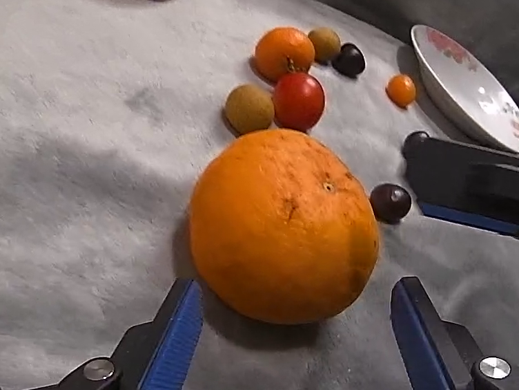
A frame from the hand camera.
how wide would u say the big orange at pixel x=282, y=227 is -> 6.3 cm
depth of the dark fruit at pixel x=390, y=199 -> 22.9 cm
